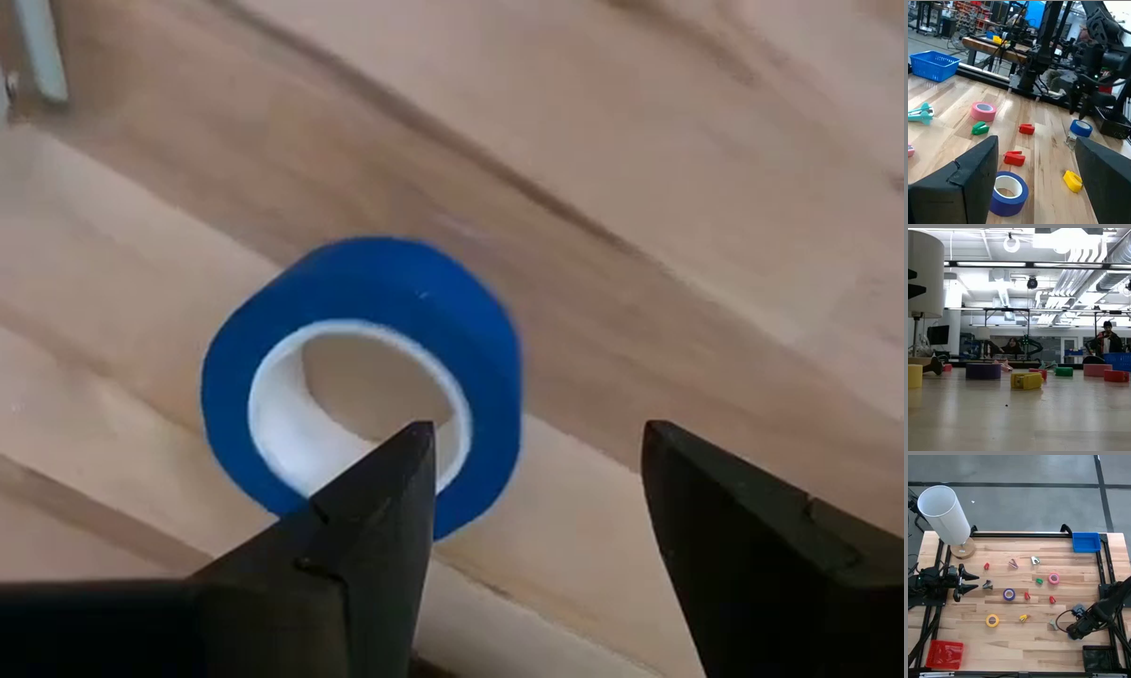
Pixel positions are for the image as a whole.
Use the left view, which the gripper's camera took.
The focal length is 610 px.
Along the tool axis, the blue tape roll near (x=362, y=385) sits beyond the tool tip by 41 mm.
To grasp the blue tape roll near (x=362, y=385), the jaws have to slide left.
